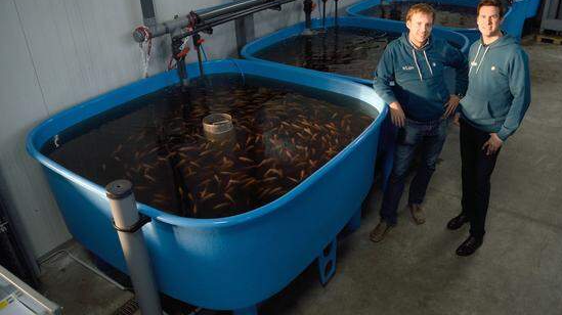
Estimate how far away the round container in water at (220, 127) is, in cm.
239.3
